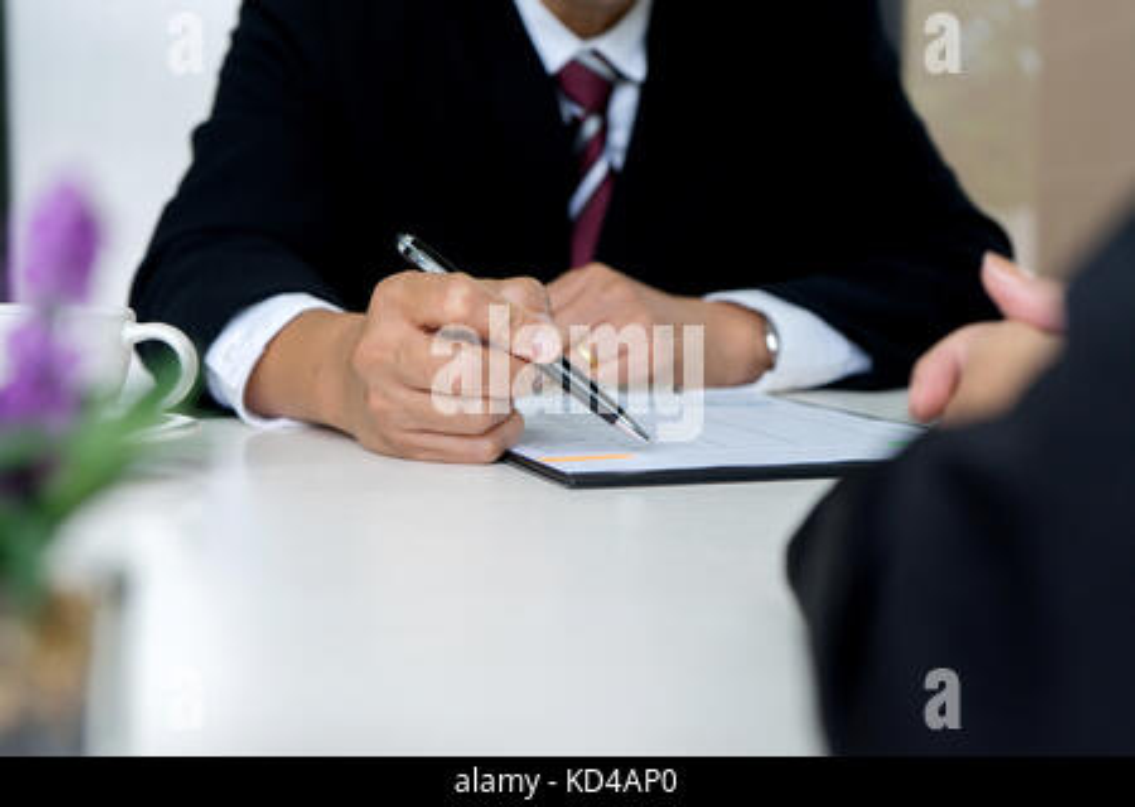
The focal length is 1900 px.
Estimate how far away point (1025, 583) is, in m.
0.409
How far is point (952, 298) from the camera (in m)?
1.067
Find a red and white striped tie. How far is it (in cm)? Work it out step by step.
Position in the image: (588, 147)
Endpoints: (586, 263), (591, 51)
Apparent span = √((591 - 586)² + (263 - 51)²) = 212 px
Actual span ≈ 12.5 cm
Depth = focal length × actual span / apparent span = 1900 × 12.5 / 212 = 112.0 cm
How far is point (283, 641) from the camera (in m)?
0.525
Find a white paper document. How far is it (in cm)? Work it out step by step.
Position in the image: (704, 440)
Endpoints: (513, 450), (921, 429)
Apparent span = √((921 - 513)² + (450 - 429)²) = 409 px
Actual span ≈ 16.3 cm
Depth = focal length × actual span / apparent span = 1900 × 16.3 / 409 = 75.7 cm
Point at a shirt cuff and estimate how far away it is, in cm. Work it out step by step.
Position in the image: (800, 344)
Endpoints: (720, 293), (848, 377)
Apparent span = √((848 - 720)² + (377 - 293)²) = 153 px
Actual span ≈ 8.0 cm
Depth = focal length × actual span / apparent span = 1900 × 8.0 / 153 = 99.3 cm
